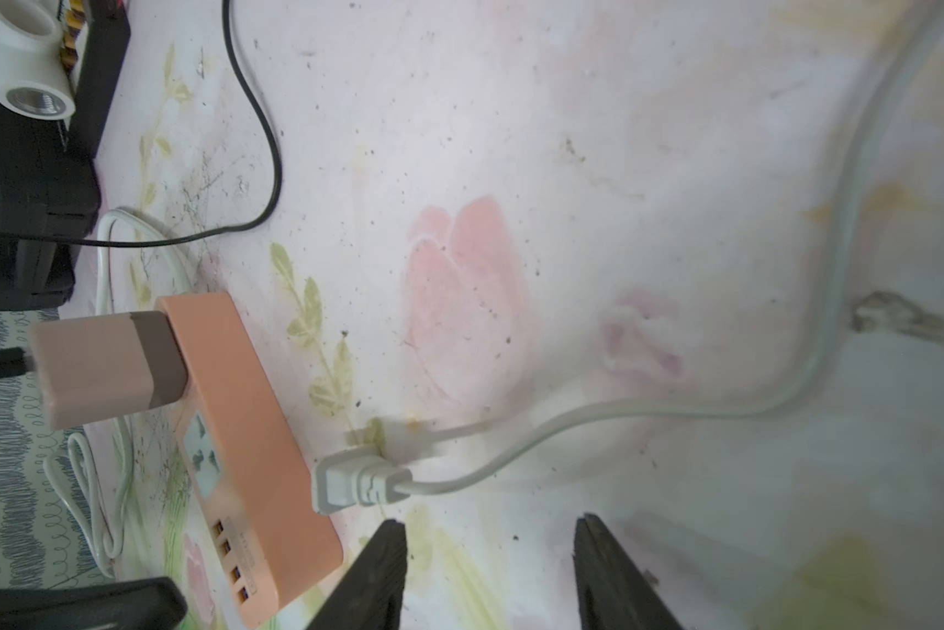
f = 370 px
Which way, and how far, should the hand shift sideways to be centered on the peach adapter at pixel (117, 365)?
6.5 in left, approximately.

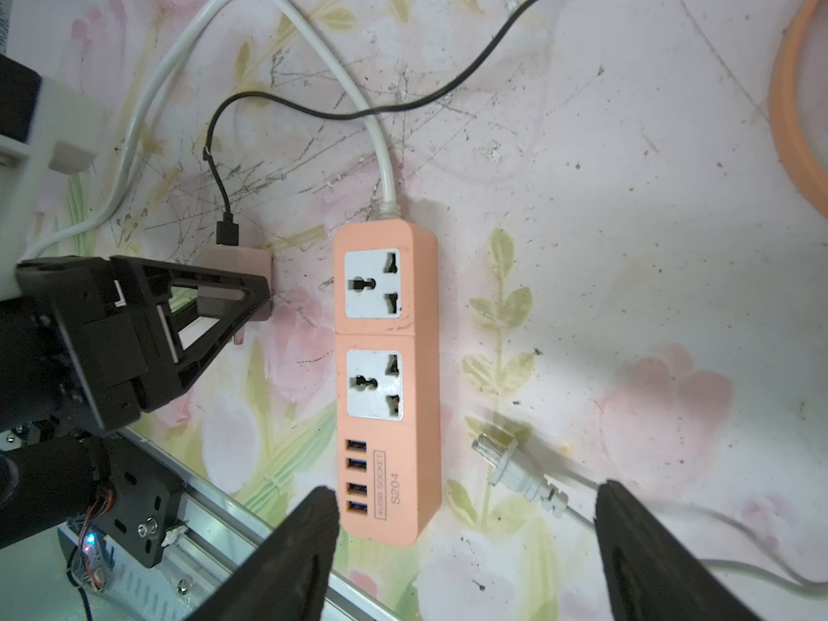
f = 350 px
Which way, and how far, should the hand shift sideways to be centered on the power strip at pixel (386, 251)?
1.6 in left, approximately.

